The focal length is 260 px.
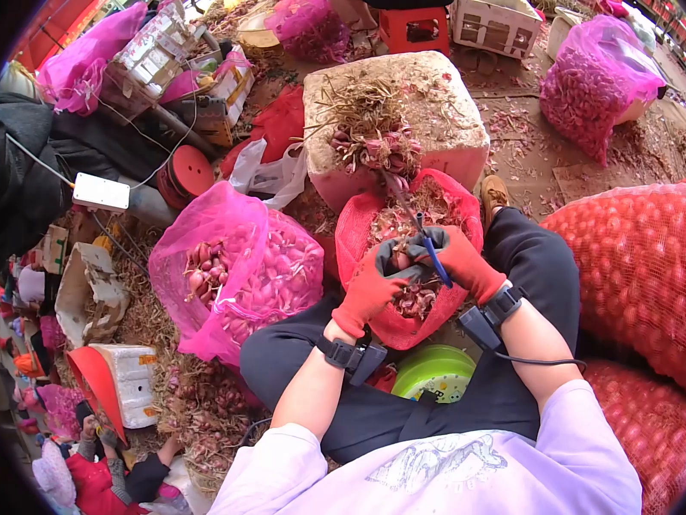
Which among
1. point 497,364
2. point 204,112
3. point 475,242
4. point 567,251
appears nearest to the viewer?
point 567,251

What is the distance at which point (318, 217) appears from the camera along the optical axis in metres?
0.907

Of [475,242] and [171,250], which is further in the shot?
[171,250]

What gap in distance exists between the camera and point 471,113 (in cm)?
52.7

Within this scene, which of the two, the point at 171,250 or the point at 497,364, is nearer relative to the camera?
the point at 497,364

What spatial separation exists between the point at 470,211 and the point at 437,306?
0.214 m

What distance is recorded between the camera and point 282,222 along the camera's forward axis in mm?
596

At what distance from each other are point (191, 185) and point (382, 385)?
3.298 ft

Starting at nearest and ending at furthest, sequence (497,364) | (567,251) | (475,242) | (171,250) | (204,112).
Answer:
(567,251) < (497,364) < (475,242) < (171,250) < (204,112)

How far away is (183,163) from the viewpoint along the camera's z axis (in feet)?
2.988

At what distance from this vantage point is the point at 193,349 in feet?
1.471

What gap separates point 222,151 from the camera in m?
1.102

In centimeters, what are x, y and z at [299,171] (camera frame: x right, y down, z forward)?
(-15.3, -29.6, 86.7)

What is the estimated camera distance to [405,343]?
513mm

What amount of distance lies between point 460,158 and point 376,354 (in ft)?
1.613

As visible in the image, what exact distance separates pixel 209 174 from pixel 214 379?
0.872m

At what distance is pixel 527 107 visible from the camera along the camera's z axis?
839mm

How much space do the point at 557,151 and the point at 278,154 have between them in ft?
3.827

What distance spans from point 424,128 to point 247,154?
24.72 inches

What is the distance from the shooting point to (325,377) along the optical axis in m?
0.333

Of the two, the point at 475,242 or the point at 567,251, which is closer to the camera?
the point at 567,251

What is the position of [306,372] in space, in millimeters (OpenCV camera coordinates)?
(-52, 157, 337)

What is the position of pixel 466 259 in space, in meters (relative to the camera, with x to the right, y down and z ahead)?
(0.166, 0.004, 0.327)
